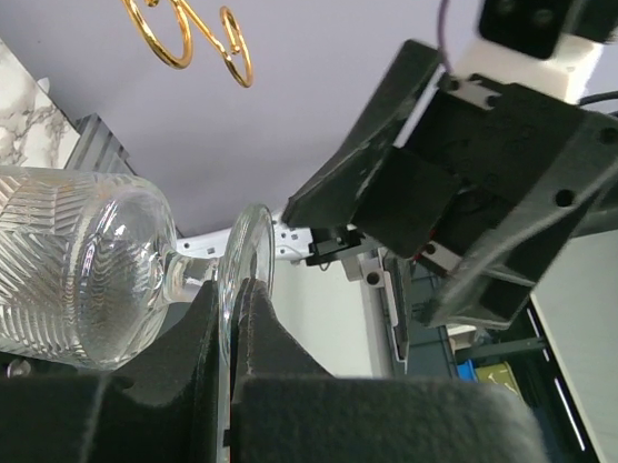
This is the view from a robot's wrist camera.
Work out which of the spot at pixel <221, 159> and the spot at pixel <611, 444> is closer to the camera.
The spot at pixel <221, 159>.
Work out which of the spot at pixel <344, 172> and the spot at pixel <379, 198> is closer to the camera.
The spot at pixel <344, 172>.
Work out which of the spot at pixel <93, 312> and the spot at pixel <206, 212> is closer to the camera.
The spot at pixel <93, 312>.
